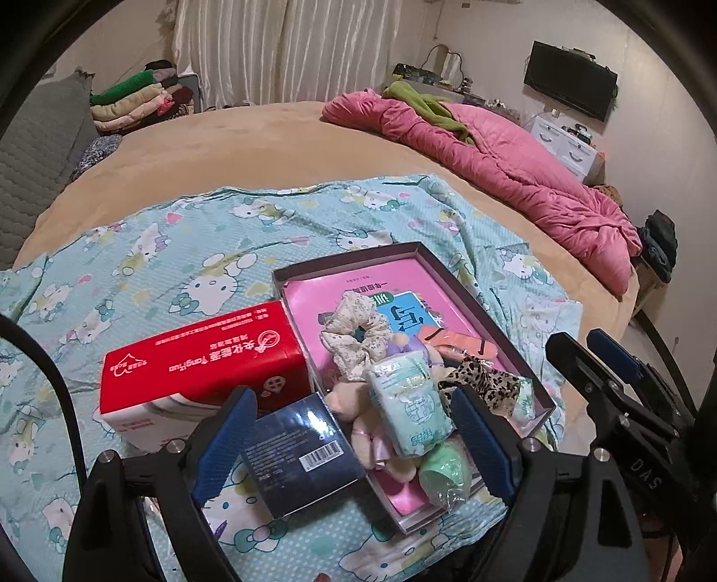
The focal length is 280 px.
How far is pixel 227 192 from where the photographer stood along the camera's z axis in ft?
1.546

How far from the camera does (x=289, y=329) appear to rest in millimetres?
201

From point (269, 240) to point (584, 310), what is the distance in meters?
0.605

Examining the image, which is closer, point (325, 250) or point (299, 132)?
point (325, 250)

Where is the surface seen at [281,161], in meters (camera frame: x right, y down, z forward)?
(-0.190, -0.386, 0.608)

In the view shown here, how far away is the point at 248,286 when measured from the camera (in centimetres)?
33.8

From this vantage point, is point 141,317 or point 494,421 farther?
point 141,317

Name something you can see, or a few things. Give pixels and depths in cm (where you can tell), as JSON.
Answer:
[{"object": "Hello Kitty sheet", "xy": [188, 251], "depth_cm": 36.7}, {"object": "shallow box", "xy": [453, 286], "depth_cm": 36.0}, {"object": "red tissue pack", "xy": [202, 358], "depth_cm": 17.5}, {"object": "dark blue carton", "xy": [300, 448], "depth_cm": 17.1}, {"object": "floral scrunchie", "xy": [356, 329]}, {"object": "pale-green tissue pack", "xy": [410, 403], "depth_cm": 18.6}]

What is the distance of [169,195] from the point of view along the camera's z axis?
1.500 feet

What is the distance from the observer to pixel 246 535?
16.2 cm

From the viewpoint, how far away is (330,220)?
46.1cm

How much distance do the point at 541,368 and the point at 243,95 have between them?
2.866 metres

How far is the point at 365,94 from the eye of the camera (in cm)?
87.6

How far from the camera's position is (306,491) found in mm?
153

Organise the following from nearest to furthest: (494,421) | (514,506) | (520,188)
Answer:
(514,506)
(494,421)
(520,188)

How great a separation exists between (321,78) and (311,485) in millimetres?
3124

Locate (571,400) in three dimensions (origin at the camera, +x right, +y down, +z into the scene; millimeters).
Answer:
(312, 126, 294)

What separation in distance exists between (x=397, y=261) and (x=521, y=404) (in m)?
0.258
